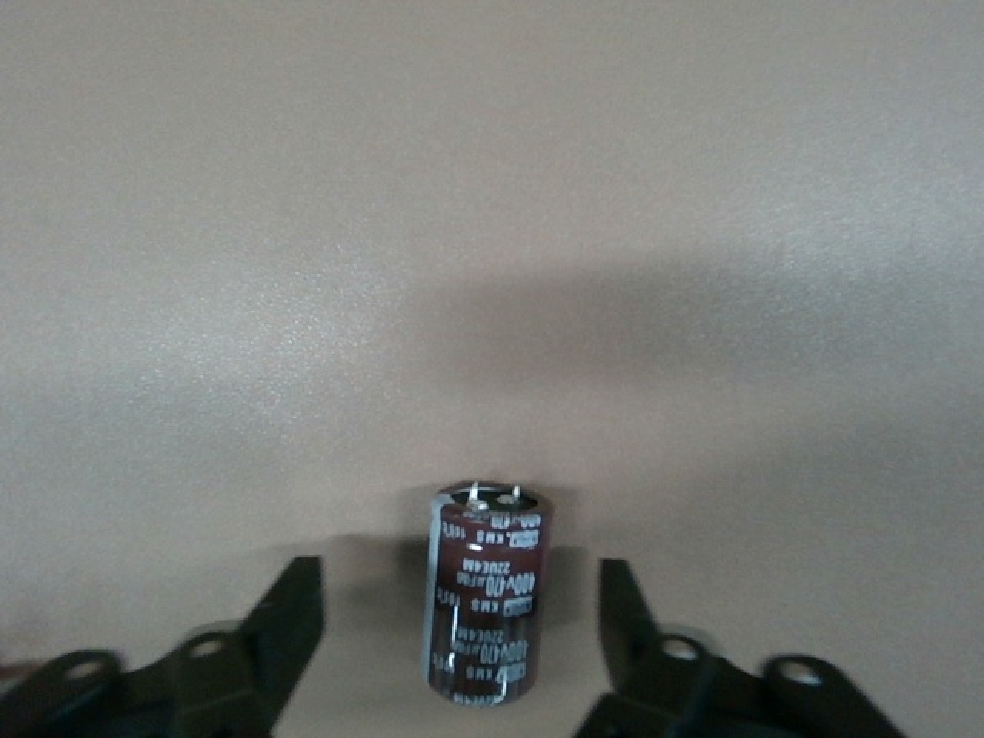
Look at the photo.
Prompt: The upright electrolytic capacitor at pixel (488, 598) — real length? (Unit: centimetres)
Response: approx. 5.1 cm

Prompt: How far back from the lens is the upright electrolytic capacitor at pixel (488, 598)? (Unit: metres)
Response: approx. 0.136 m

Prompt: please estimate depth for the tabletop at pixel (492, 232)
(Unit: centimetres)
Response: approx. 15.9 cm

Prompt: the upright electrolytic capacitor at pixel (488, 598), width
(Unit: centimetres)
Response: approx. 2.7 cm

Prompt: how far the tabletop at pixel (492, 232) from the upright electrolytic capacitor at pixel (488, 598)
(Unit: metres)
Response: approx. 0.092 m

